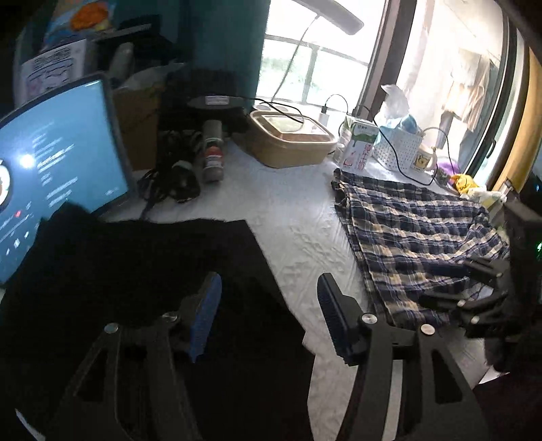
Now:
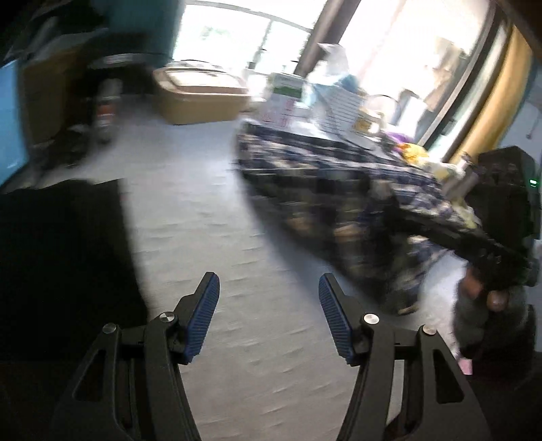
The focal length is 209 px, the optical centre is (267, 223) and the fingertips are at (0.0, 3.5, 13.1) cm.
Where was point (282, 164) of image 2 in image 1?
[372, 208]
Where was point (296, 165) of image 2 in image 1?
[382, 208]
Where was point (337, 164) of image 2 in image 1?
[409, 204]
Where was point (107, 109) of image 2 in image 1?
[214, 151]
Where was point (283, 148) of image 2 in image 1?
[368, 193]
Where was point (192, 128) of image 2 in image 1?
[286, 171]
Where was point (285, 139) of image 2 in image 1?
[366, 183]
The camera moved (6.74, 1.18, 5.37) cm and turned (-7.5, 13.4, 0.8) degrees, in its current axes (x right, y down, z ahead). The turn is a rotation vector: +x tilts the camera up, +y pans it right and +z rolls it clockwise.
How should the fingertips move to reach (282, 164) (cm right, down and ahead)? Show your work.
Same point in image 1: (372, 208)
Lens distortion: too large to triangulate
Estimated depth ≈ 25.8 cm
Right of the camera ≈ 1.8 cm
Down from the camera ≈ -7.5 cm
Offset = (right, down, depth) - fingertips = (1.8, -7.5, 25.8) - (0.0, 3.5, 13.1) = (1.8, -11.0, 12.7) cm
Between the fingers? no
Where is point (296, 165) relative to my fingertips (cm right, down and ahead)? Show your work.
Same point in image 1: (382, 208)
Lens distortion: too large to triangulate
Estimated depth ≈ 26.7 cm
Right of the camera ≈ 3.8 cm
Down from the camera ≈ -7.6 cm
Offset = (right, down, depth) - fingertips = (3.8, -7.6, 26.7) - (0.0, 3.5, 13.1) = (3.8, -11.1, 13.6) cm
Between the fingers? no
